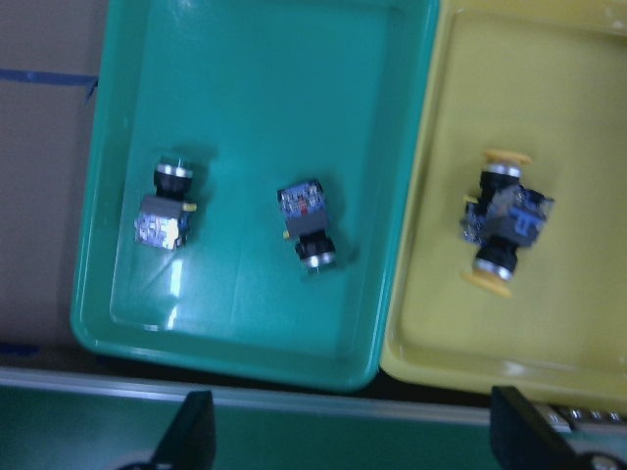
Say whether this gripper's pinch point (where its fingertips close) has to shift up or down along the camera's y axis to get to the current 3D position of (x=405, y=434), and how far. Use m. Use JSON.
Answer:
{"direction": "down", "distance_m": 0.084}

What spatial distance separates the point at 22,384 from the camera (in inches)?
12.88

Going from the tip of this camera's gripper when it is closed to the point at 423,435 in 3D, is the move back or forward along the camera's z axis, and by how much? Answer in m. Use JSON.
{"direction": "forward", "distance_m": 0.164}

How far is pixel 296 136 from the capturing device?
374 millimetres

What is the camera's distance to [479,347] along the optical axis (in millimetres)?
389

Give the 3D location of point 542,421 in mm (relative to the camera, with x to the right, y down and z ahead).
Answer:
(60, 49, 120)

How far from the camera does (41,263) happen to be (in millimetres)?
387

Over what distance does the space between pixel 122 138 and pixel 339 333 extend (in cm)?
24.0

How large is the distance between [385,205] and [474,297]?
113 mm

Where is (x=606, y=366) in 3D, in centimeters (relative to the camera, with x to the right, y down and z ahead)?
(25.0, 11.3, 38.8)

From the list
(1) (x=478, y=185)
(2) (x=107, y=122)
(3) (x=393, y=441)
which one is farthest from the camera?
(1) (x=478, y=185)

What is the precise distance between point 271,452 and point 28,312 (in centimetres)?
24.1

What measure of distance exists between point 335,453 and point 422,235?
182 millimetres

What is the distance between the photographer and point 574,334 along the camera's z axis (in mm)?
387

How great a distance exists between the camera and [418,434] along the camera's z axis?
32.4 centimetres

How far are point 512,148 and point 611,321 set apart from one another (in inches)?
6.73

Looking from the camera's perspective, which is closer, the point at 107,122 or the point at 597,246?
the point at 107,122

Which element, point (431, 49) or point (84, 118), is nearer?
point (431, 49)

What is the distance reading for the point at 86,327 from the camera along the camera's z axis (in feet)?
1.202

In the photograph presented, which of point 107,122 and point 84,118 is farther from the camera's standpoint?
point 84,118

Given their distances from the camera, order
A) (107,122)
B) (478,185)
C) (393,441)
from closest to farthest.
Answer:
(393,441)
(107,122)
(478,185)

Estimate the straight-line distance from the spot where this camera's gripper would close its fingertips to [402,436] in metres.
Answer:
0.192

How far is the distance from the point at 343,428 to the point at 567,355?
20.9cm

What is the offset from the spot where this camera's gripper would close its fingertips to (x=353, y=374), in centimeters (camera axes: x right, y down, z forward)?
(1.8, 5.3, 20.3)

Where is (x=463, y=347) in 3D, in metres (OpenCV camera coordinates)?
(0.126, 0.096, 0.389)

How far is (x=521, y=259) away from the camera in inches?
15.07

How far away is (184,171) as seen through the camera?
0.361 m
